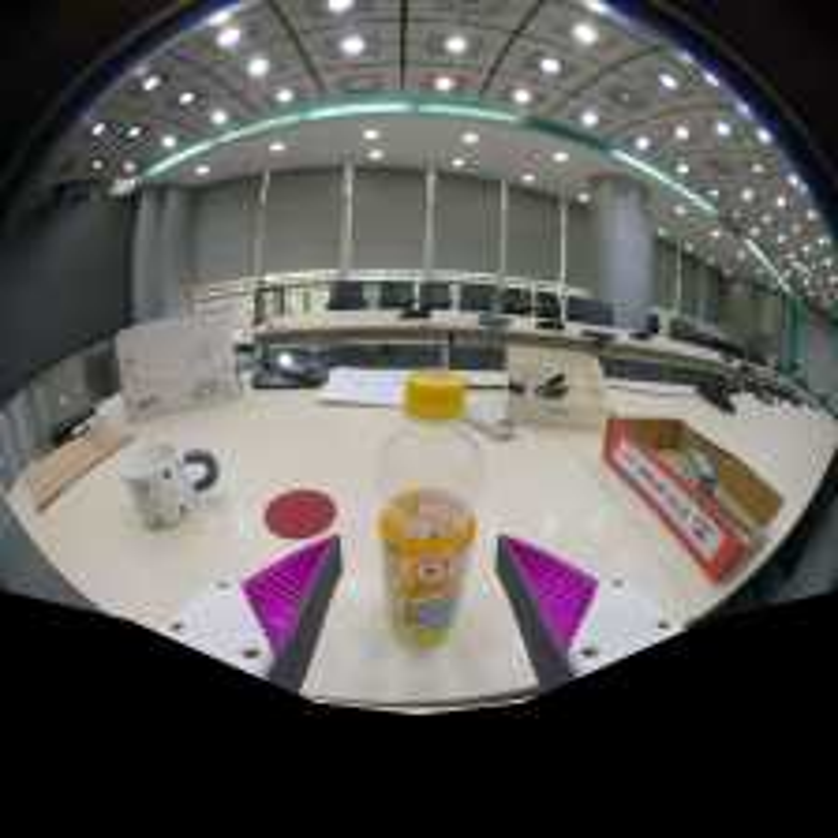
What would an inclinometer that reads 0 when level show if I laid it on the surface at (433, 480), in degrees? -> 63
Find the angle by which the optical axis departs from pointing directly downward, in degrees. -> 66
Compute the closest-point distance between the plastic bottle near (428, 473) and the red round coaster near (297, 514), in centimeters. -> 15.4
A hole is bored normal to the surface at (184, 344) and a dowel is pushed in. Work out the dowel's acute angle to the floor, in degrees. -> 1
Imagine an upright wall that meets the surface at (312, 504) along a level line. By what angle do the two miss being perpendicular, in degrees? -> 0
